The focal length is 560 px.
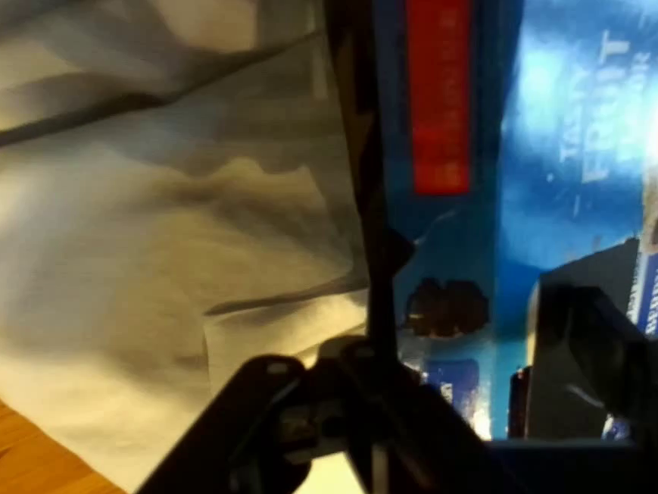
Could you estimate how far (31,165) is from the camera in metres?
0.13

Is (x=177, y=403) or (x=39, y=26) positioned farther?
(x=177, y=403)

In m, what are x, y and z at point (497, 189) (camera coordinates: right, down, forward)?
(0.037, -0.013, 0.120)

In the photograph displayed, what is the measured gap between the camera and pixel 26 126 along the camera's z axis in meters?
0.13

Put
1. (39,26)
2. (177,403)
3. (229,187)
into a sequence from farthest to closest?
(177,403) → (229,187) → (39,26)

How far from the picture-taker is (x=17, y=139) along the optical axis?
0.13 metres

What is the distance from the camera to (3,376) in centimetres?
15.0

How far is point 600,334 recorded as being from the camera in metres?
0.14

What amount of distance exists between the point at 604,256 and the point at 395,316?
6.6 centimetres

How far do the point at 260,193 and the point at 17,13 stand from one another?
6.5 cm

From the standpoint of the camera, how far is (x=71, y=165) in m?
0.13

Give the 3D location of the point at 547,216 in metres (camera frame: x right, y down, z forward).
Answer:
(0.054, -0.008, 0.132)

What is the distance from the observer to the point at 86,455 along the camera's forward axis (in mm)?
178

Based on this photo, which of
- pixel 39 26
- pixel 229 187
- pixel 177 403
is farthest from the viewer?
pixel 177 403

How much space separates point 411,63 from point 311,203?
0.203 ft

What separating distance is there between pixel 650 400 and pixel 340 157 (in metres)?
0.10

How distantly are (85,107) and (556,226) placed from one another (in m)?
0.12

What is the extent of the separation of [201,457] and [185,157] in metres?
0.07

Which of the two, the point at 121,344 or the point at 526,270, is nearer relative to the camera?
the point at 526,270

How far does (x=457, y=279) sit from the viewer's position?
0.13 meters

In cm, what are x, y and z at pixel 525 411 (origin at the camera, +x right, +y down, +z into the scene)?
(5.8, 4.9, 16.0)

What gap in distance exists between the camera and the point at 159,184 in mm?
142

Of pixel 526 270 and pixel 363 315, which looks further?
pixel 363 315
